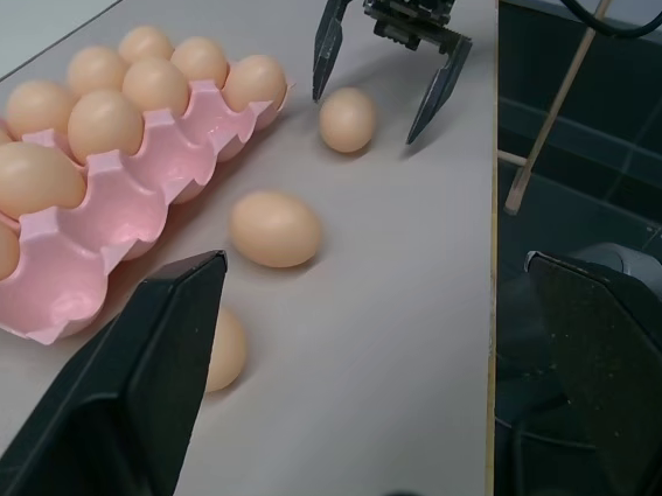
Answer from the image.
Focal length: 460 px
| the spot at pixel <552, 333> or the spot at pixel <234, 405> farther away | spot at pixel <234, 405> |
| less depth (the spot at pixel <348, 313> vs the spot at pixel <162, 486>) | spot at pixel <162, 486> |
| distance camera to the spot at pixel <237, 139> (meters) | 0.268 |
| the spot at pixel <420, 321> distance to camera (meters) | 0.222 |
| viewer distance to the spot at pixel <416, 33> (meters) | 0.308 |
